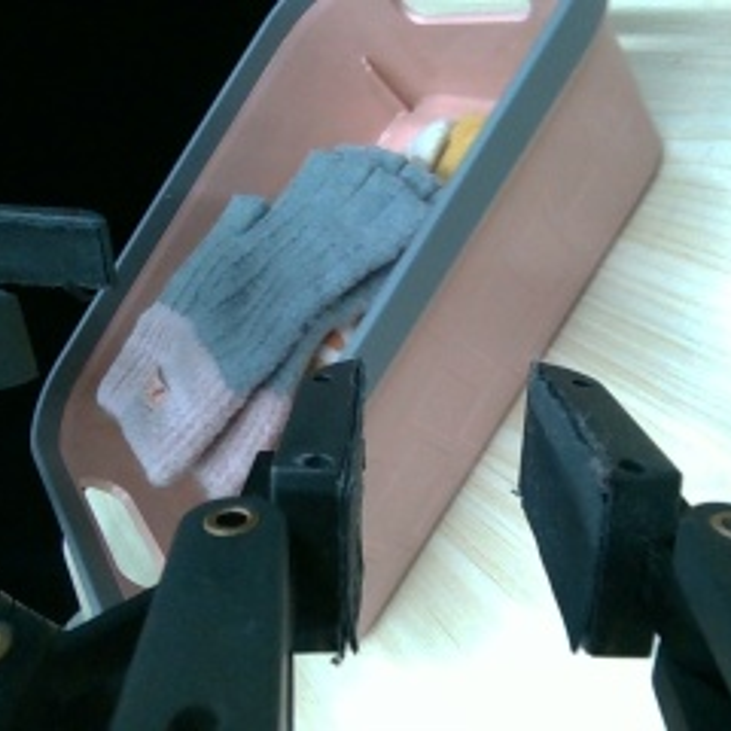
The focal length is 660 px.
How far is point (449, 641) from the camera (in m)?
0.23
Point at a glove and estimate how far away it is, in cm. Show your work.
Position in the image: (269, 287)
Edges: (142, 468), (369, 147)
Span in the image = √((369 − 142)² + (468 − 147)²) = 393 px
Actual span ≈ 16.0 cm
Depth = focal length × actual span ÷ span in the image = 660 × 16.0 ÷ 393 = 26.9 cm
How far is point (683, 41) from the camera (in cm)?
26.8
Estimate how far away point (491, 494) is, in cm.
24.3
